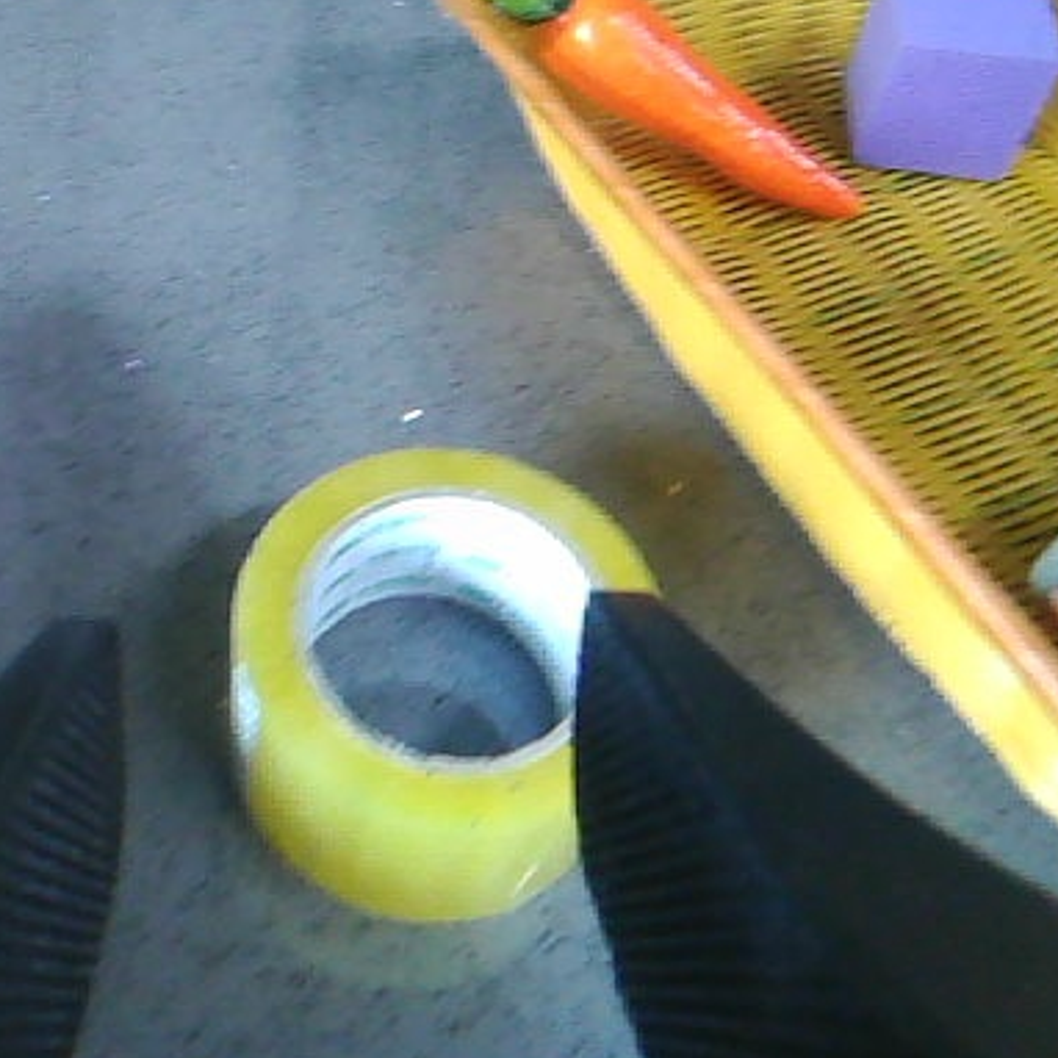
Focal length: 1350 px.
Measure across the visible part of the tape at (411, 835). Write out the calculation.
Actual size ~ 12.1 cm
Edges: (352, 904), (482, 454)
Apparent size = sqrt((482 - 352)**2 + (904 - 454)**2) = 468 px
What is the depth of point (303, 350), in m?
0.48
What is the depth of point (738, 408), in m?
0.42
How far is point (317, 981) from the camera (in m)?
0.34
